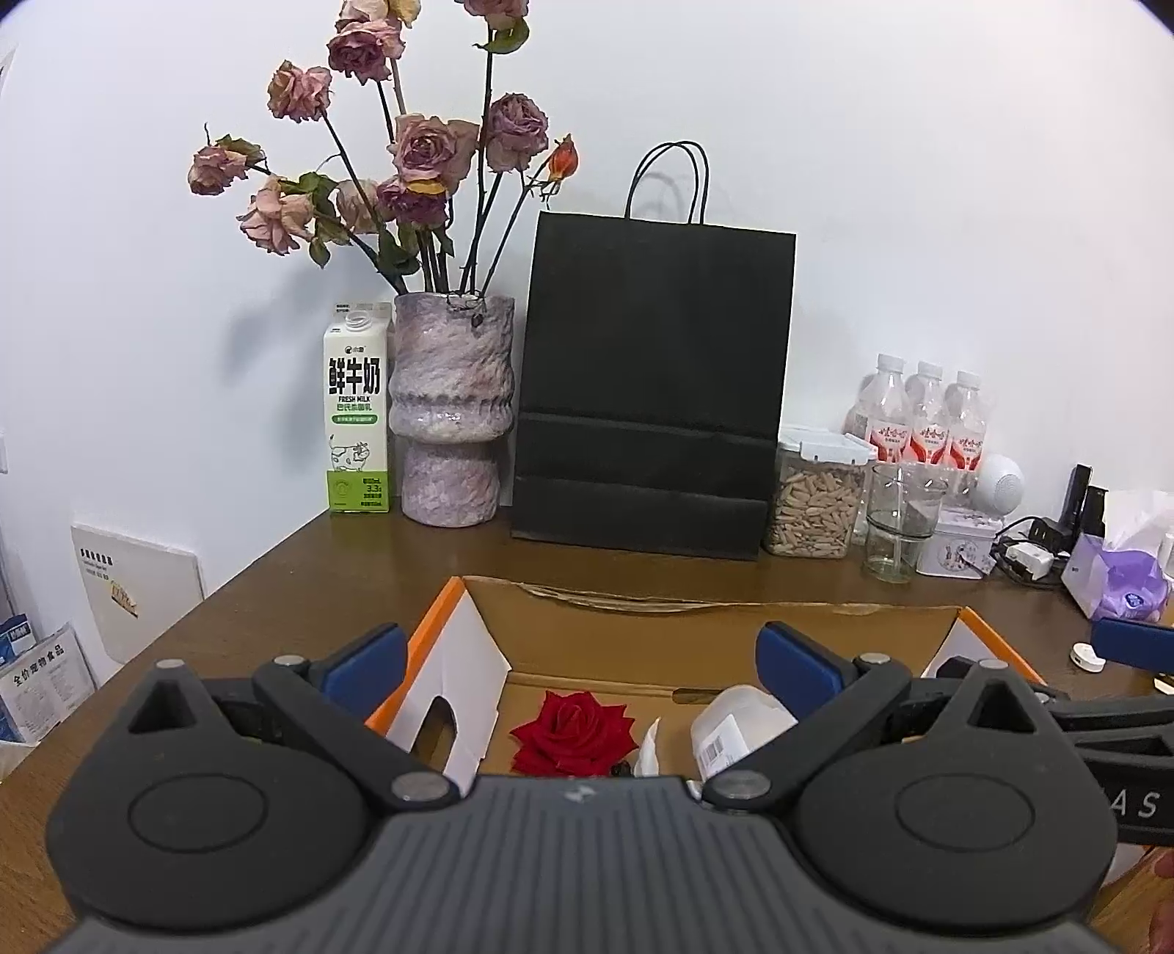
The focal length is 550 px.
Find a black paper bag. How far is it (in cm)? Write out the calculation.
Location: (654, 359)
Endpoints: (522, 374), (781, 397)
Apparent size = sqrt((781 - 522)^2 + (397 - 374)^2) = 260 px
Real size: about 25.0 cm
Depth = focal length * real size / apparent size = 550 * 25.0 / 260 = 52.9 cm
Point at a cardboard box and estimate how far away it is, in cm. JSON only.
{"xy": [491, 643], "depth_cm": 31.3}
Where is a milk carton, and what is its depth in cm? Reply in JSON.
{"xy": [356, 369], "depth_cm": 54.1}
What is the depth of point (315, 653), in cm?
33.2
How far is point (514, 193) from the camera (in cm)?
55.8
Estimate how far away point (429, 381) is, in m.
0.509
